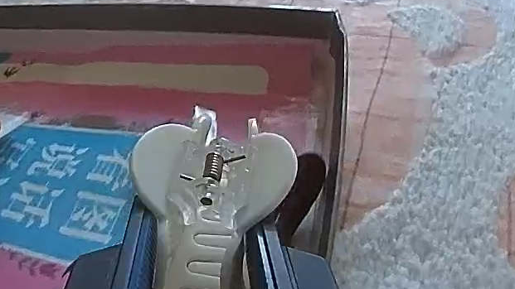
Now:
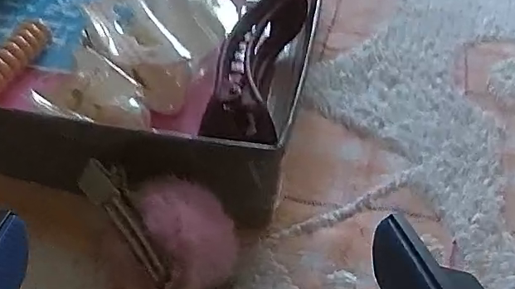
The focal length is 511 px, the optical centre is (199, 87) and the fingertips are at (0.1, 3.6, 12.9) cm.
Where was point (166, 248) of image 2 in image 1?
out of view
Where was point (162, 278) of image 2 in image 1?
out of view
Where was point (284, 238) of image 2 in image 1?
out of view
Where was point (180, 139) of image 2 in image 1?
out of view
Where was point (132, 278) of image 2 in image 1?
out of view
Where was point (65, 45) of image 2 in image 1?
[50, 221]
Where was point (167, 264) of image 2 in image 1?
out of view
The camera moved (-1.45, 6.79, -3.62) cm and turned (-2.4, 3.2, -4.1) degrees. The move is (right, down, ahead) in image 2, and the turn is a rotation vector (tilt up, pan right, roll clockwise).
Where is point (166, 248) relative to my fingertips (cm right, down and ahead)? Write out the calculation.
In image 1: out of view, so can't triangulate
Depth by eye ≈ 13.1 cm
Right of the camera ≈ -0.9 cm
Down from the camera ≈ 4.3 cm
Offset = (right, down, depth) − fingertips = (-0.9, 4.3, 13.1) − (0.1, 3.6, 12.9) = (-1.0, 0.7, 0.2) cm
If I closed now, would that point be between the fingertips? yes
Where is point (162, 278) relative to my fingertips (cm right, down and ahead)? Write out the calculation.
In image 1: out of view, so can't triangulate
Depth by eye ≈ 13.0 cm
Right of the camera ≈ -1.0 cm
Down from the camera ≈ 5.1 cm
Offset = (right, down, depth) − fingertips = (-1.0, 5.1, 13.0) − (0.1, 3.6, 12.9) = (-1.1, 1.5, 0.1) cm
If I closed now, would that point be between the fingertips? maybe
